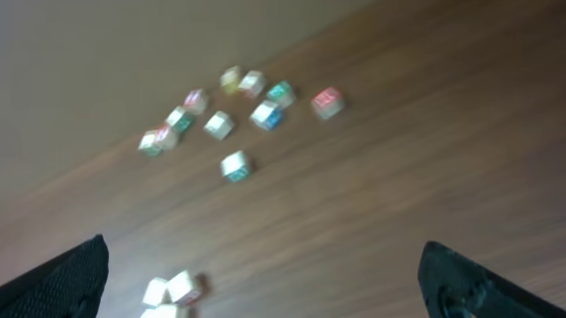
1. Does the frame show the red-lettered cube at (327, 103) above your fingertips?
yes
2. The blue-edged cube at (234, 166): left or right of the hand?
left
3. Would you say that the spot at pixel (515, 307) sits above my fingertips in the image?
no
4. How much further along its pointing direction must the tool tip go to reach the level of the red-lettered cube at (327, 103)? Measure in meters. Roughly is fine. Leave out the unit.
0.42
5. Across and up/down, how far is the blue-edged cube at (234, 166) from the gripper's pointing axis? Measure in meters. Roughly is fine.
left 0.05, down 0.19
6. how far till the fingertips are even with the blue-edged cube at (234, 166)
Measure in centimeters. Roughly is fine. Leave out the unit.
38
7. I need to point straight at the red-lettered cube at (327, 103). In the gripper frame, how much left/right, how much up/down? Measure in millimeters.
right 98, down 91
